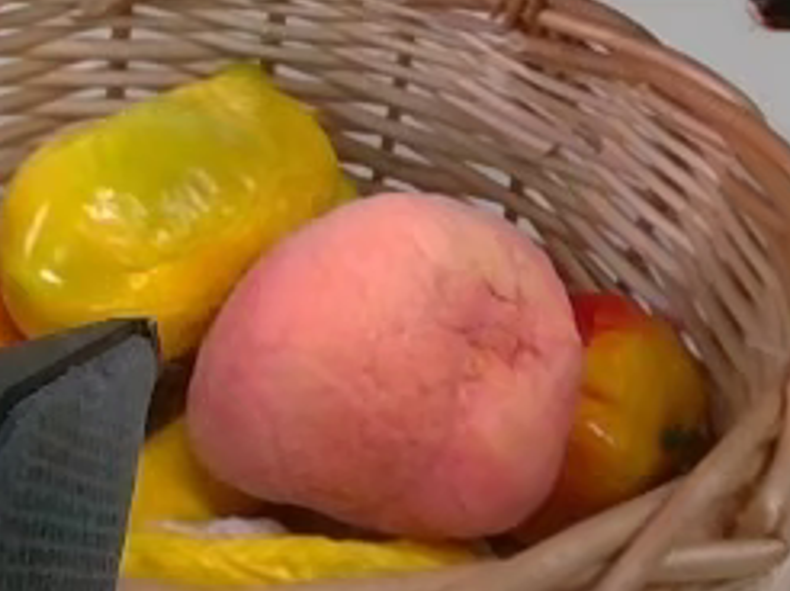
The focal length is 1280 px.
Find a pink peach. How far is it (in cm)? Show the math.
Pixel: (383, 383)
Endpoints: (220, 317), (572, 405)
Span in pixels = sqrt((572 - 220)^2 + (405 - 317)^2) = 363 px
Actual span ≈ 6.0 cm
Distance = focal length * actual span / span in pixels = 1280 * 6.0 / 363 = 21.2 cm
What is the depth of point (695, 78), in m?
0.24
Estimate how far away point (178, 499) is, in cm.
20.9
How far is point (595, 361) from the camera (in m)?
0.24
